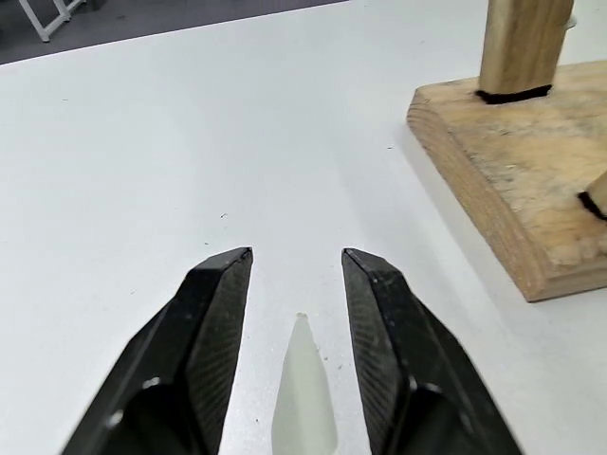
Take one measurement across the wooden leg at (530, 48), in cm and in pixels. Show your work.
Actual size ≈ 4.1 cm
Endpoints: (484, 43), (559, 52)
Apparent size = √((559 − 484)² + (52 − 43)²) = 76 px
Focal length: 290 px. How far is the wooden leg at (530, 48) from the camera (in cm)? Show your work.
Depth = focal length × actual size ÷ apparent size = 290 × 4.1 ÷ 76 = 15.6 cm
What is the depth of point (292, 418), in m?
0.110
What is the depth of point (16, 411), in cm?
11.8
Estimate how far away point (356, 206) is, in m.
0.172
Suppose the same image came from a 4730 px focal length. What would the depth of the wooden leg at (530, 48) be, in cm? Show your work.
Depth = focal length × actual size ÷ apparent size = 4730 × 4.1 ÷ 76 = 255.2 cm
